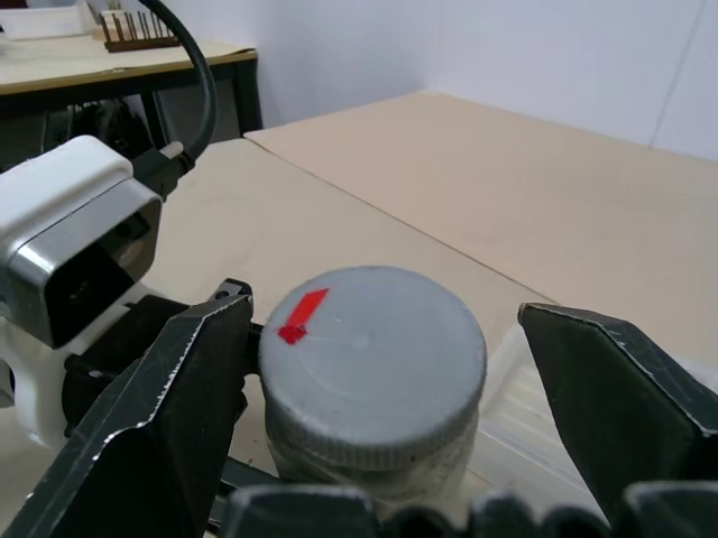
How about the grey lid, does it exceed 0.9in across? (Y/N)
Y
What is the distance between the camera and the grey lid?
3.3in
